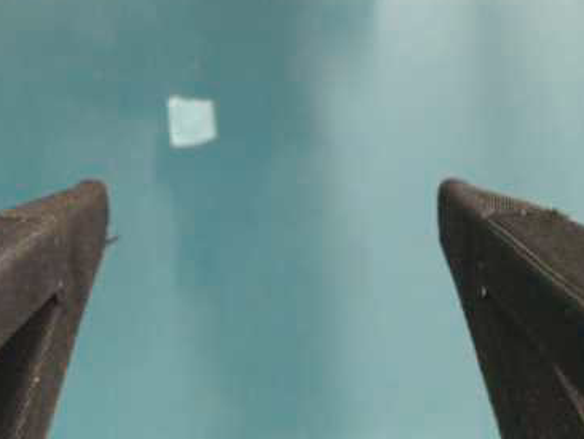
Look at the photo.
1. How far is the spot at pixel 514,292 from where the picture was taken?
11.4 centimetres.
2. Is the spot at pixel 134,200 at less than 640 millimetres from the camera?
Yes.
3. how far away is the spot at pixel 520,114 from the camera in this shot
27.4 centimetres.
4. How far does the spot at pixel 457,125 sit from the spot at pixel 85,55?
10.3 centimetres.
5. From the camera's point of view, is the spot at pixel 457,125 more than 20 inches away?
No.
